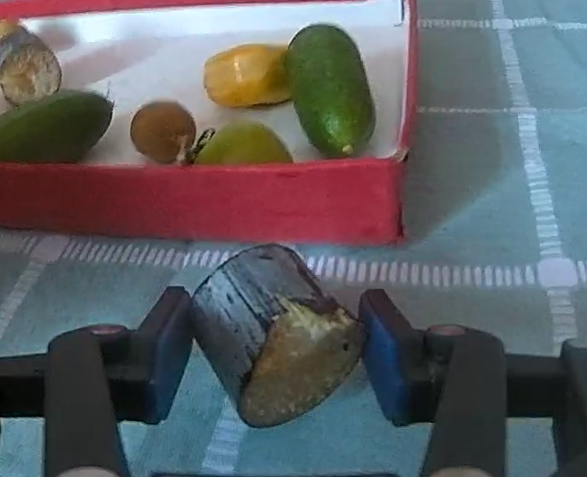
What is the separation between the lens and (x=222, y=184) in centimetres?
20.0

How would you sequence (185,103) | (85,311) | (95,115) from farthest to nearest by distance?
1. (185,103)
2. (95,115)
3. (85,311)

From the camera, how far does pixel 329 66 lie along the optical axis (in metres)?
0.249

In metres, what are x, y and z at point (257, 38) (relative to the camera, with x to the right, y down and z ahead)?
(-0.020, -0.112, 0.346)

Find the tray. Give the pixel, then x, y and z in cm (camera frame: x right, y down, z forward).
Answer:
(89, 204), at (-7.1, -1.1, 21.6)

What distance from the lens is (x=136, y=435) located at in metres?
0.165

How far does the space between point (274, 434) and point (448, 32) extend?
0.873ft

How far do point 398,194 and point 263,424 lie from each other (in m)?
0.093

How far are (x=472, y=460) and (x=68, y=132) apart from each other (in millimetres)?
228

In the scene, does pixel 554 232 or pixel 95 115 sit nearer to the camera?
pixel 554 232

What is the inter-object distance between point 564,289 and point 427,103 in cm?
12.8

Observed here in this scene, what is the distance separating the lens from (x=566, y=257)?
200 mm

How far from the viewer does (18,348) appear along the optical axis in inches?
7.52

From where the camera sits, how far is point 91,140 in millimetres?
264

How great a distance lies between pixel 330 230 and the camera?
209 millimetres

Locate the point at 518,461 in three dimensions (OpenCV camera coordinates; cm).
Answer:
(5.3, 5.5, 14.0)

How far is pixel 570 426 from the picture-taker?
78 millimetres
